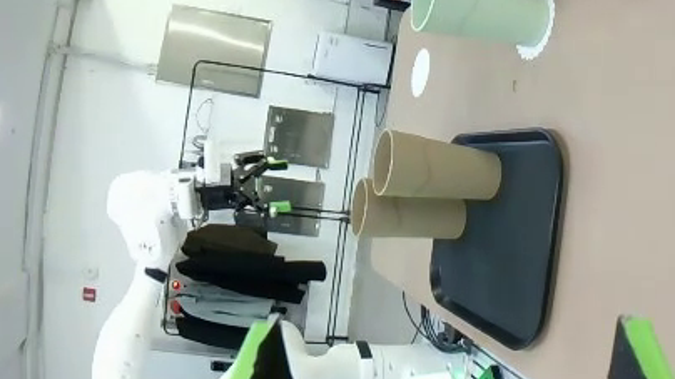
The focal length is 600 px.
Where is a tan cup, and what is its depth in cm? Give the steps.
Position in the image: (411, 164)
Opposite edges: (373, 162), (500, 168)
Size in the image = √((500 − 373)² + (168 − 162)²) = 127 px
True size ≈ 17.0 cm
Depth = focal length × true size / size in the image = 600 × 17.0 / 127 = 80.3 cm
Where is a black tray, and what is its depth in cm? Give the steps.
Position in the image: (490, 276)
Opposite edges: (485, 333), (507, 132)
Size in the image = √((507 − 485)² + (333 − 132)²) = 202 px
True size ≈ 26.7 cm
Depth = focal length × true size / size in the image = 600 × 26.7 / 202 = 79.3 cm
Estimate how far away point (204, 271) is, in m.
4.197
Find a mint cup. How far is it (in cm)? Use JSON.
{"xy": [453, 4], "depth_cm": 67.6}
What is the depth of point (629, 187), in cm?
55.1
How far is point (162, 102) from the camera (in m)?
4.272
